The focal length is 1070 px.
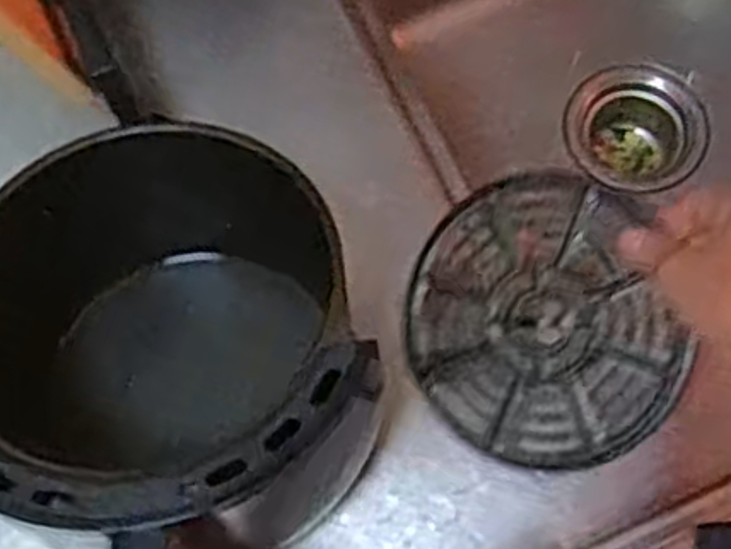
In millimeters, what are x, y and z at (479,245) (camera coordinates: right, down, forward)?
(57, -15, 535)

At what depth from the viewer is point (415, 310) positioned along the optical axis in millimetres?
548

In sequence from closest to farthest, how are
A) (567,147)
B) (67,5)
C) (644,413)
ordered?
(644,413)
(67,5)
(567,147)

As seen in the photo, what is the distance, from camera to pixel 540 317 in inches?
20.52

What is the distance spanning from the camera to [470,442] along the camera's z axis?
0.535 meters

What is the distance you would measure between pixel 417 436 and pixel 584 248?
0.410 ft

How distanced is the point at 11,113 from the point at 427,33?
330 millimetres

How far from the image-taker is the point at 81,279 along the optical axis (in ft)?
1.882

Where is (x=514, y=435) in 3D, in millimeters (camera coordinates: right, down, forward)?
(74, 80, 528)

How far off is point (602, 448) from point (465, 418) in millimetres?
69

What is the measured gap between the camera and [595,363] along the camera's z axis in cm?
51.0

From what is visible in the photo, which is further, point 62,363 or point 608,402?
point 62,363

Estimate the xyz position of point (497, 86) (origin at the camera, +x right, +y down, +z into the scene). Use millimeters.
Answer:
(102, -145, 827)

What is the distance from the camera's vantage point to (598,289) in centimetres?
50.8

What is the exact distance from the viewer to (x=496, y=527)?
52.6cm

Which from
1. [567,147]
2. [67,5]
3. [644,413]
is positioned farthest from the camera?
[567,147]

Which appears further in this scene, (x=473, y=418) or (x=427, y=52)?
(x=427, y=52)

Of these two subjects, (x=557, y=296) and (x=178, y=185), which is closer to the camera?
(x=557, y=296)

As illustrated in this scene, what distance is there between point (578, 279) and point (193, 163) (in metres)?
0.210

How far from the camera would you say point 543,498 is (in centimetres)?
52.7

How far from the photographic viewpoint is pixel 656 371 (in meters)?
0.497

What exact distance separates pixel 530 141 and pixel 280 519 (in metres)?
0.405

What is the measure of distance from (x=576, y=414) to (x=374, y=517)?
0.367 feet
